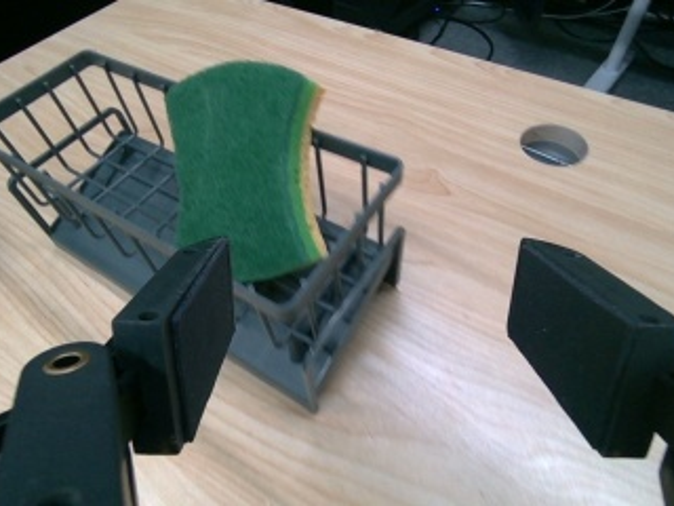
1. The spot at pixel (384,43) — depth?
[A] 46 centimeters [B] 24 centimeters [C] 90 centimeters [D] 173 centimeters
A
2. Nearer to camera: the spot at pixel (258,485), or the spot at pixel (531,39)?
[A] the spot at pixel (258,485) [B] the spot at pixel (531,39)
A
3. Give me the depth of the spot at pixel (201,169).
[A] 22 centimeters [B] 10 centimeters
A
